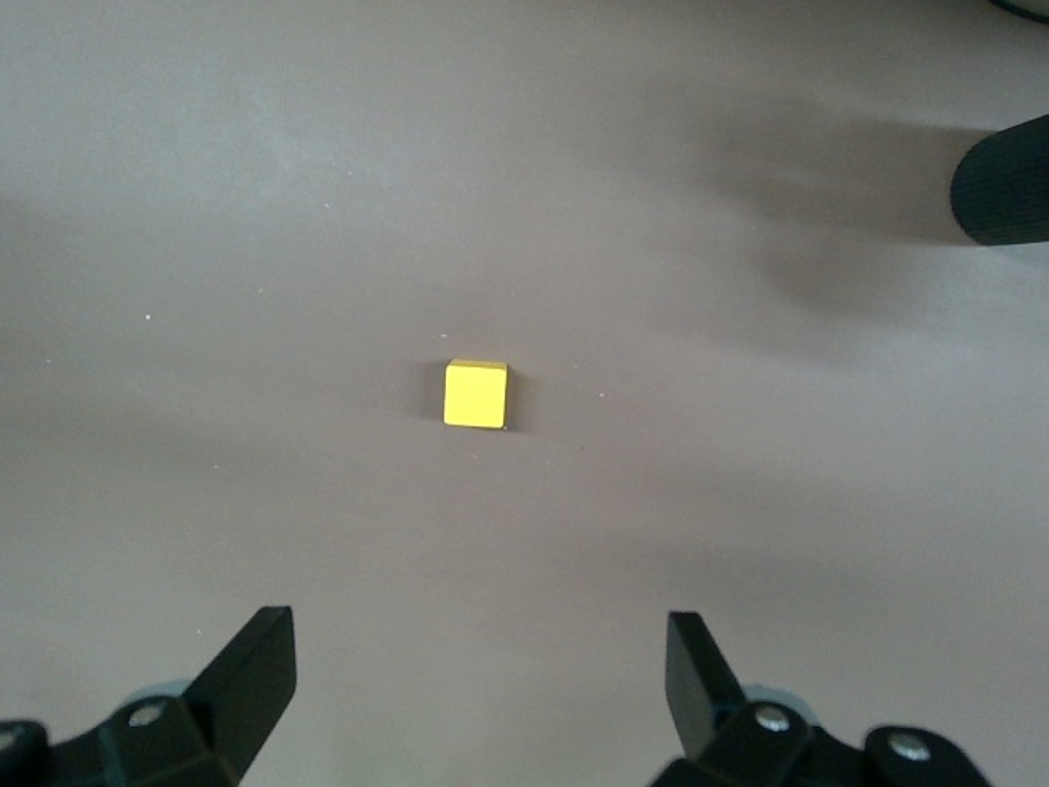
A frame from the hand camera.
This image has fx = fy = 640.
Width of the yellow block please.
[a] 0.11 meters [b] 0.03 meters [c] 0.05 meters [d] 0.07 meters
c
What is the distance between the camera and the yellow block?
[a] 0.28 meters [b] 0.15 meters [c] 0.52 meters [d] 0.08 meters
c
